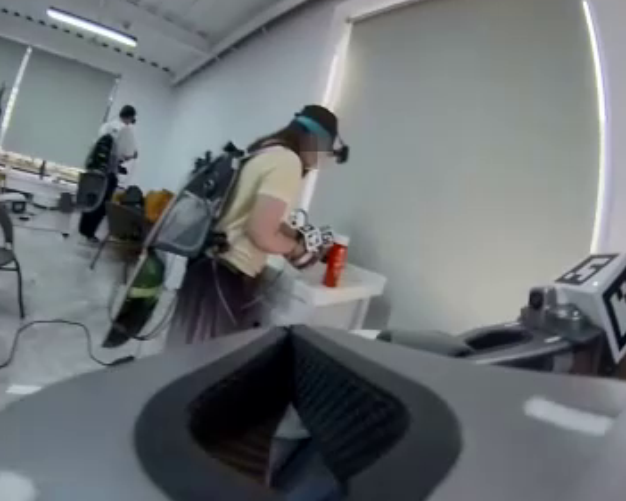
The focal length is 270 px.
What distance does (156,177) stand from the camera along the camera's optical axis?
145.49 inches

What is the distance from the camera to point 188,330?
83.0 centimetres

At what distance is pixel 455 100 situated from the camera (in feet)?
3.740

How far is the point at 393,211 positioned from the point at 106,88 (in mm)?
4295

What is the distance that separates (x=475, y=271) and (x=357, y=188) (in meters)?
0.762

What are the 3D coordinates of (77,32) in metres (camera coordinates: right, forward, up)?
(-3.271, 2.082, 2.912)

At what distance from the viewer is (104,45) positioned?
2429 mm

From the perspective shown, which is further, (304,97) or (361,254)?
(304,97)

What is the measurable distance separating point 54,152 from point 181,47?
2424mm

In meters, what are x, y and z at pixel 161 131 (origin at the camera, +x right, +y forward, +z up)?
(-2.367, 3.479, 1.815)

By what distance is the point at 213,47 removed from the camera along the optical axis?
2.486m

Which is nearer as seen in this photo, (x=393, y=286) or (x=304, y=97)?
(x=393, y=286)

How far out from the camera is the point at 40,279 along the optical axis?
55.31 inches

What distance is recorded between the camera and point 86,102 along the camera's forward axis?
2672mm

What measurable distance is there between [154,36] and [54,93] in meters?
1.748

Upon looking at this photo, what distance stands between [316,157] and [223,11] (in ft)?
8.042

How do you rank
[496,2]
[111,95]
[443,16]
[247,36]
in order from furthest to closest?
[111,95], [247,36], [443,16], [496,2]

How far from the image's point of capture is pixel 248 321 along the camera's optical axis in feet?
3.534

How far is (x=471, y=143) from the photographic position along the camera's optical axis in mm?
1104

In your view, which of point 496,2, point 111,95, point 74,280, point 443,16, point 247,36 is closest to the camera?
point 496,2

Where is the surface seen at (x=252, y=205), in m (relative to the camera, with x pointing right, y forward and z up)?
(-0.186, 0.801, 0.135)

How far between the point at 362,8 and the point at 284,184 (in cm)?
166.6

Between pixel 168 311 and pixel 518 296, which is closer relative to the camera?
pixel 518 296
